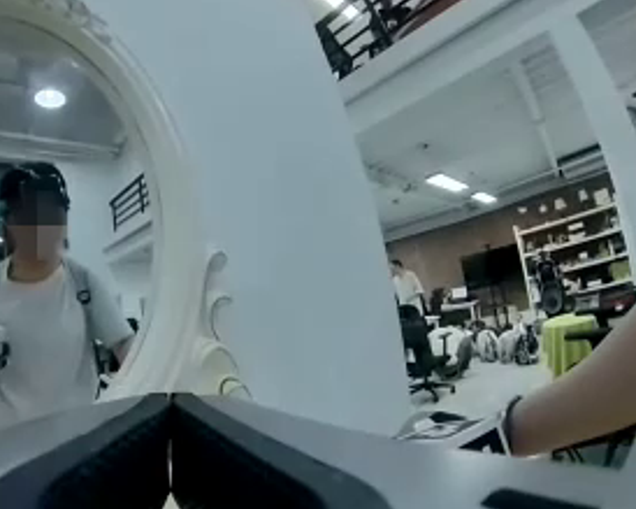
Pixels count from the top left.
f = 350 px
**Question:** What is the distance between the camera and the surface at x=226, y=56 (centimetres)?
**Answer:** 62.6

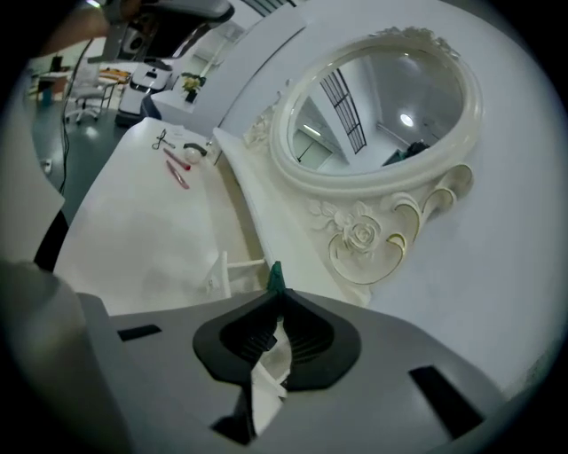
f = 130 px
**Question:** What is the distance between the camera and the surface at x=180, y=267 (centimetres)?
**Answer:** 16.6

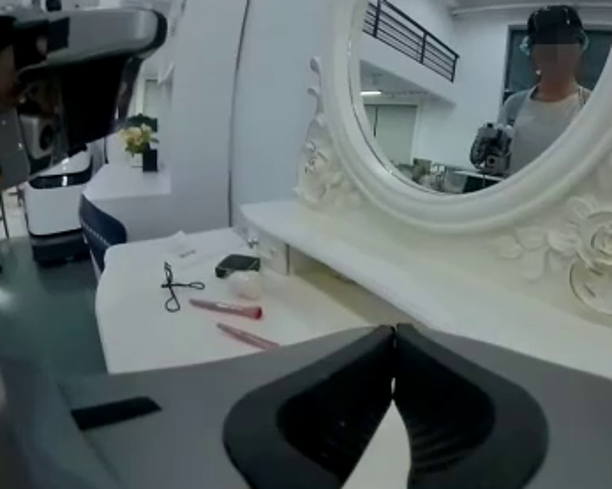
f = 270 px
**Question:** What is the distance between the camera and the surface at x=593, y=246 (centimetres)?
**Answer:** 16.2

